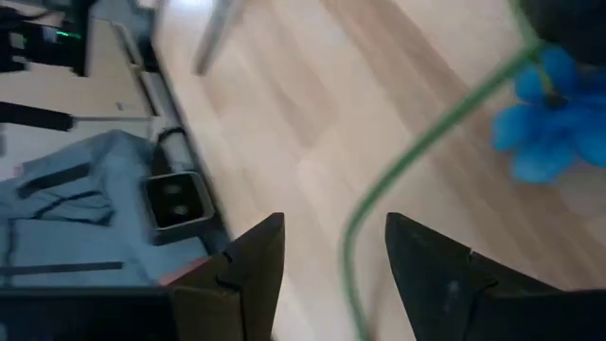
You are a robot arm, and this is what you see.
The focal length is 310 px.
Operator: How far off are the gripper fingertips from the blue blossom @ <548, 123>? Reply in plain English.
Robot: The gap is 70 mm.
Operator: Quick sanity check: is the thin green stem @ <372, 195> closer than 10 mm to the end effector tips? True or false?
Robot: False
